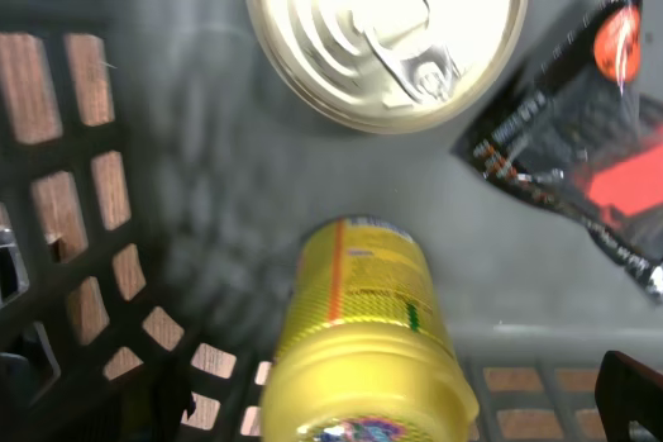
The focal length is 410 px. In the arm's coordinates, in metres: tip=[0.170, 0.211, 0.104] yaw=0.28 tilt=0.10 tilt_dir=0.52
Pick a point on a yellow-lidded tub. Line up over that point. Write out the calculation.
Yellow-lidded tub: pixel (368, 394)
Spot straight below the gripper: (387, 365)
Offset right in the image ~ -0.004 m
Offset up in the image ~ -0.003 m
Image right, in the arm's axes = (cos(yaw), sin(yaw)) = (cos(0.28), sin(0.28)) = (0.961, 0.276)
Image up, in the arm's axes = (-sin(yaw), cos(yaw)) = (-0.276, 0.961)
Move = offset right * image right + offset up * image up = -0.004 * (0.961, 0.276) + (-0.003) * (-0.276, 0.961) = (-0.003, -0.004) m
Goal = tip + move = (0.170, 0.211) + (-0.003, -0.004) = (0.167, 0.207) m
Distance to move = sqrt((-0.003)**2 + (-0.004)**2) = 0.005 m
Lined up before moving (within 0.02 m)? 0.005 < 0.02, so yes
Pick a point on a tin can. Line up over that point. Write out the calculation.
Tin can: pixel (387, 62)
Spot straight below the gripper: (387, 365)
Offset right in the image ~ 0.005 m
Offset up in the image ~ 0.064 m
Image right, in the arm's axes = (cos(yaw), sin(yaw)) = (cos(0.28), sin(0.28)) = (0.961, 0.276)
Image up, in the arm's axes = (-sin(yaw), cos(yaw)) = (-0.276, 0.961)
Move = offset right * image right + offset up * image up = 0.005 * (0.961, 0.276) + 0.064 * (-0.276, 0.961) = (-0.013, 0.063) m
Goal = tip + move = (0.170, 0.211) + (-0.013, 0.063) = (0.157, 0.274) m
Distance to move = sqrt((-0.013)**2 + 0.063**2) = 0.064 m
Lined up before moving (within 0.02 m)? 0.064 >= 0.02, so no
